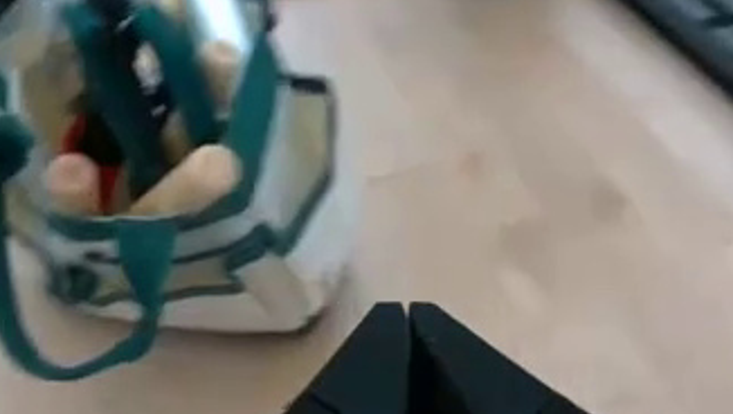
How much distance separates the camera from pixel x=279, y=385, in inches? 13.9 inches
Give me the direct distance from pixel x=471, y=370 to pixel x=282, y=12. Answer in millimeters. 612 millimeters
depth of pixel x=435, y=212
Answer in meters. 0.439 meters
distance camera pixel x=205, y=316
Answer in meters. 0.346 meters
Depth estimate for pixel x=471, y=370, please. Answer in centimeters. 8.0 centimeters
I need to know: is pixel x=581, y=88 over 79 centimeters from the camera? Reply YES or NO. NO
